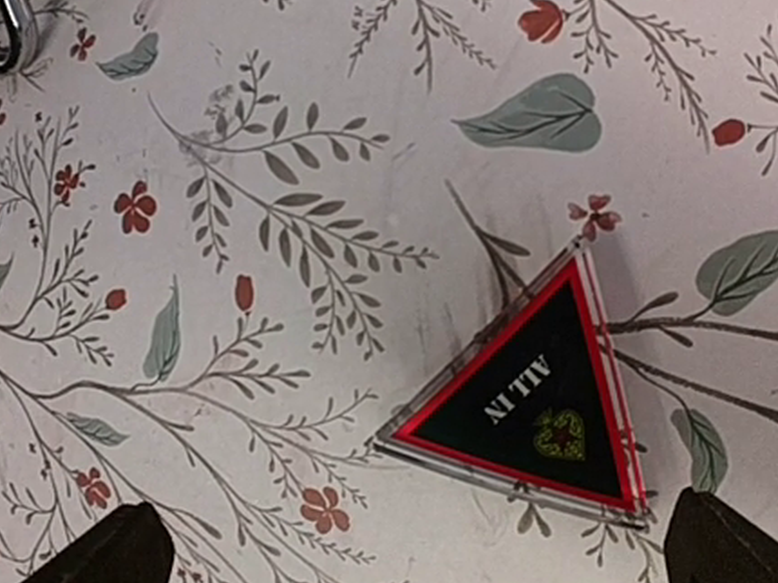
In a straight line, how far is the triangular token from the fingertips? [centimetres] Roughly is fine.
5 cm
